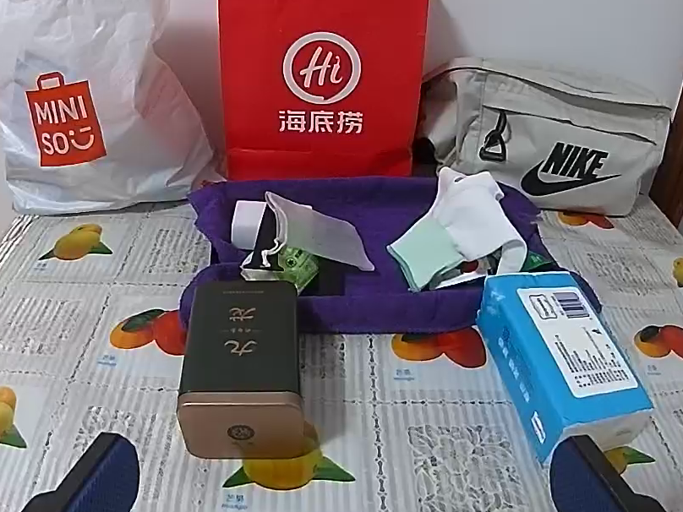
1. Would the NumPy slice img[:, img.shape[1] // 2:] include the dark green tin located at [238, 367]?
no
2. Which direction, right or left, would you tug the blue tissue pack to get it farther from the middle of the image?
right
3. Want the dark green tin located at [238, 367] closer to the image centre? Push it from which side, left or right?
left
